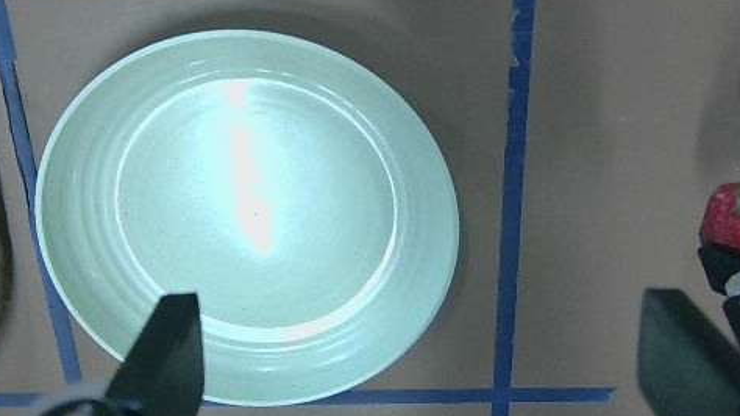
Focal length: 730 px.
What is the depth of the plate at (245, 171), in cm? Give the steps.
True size ≈ 19.5 cm
Opposite edges: (55, 126), (441, 303)
Size in pixels = √((441 − 55)² + (303 − 126)²) = 425 px
Distance from the camera = focal length × true size ÷ size in pixels = 730 × 19.5 ÷ 425 = 33.5 cm
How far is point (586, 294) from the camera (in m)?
0.378
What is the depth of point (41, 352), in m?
0.398
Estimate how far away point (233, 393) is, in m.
0.376
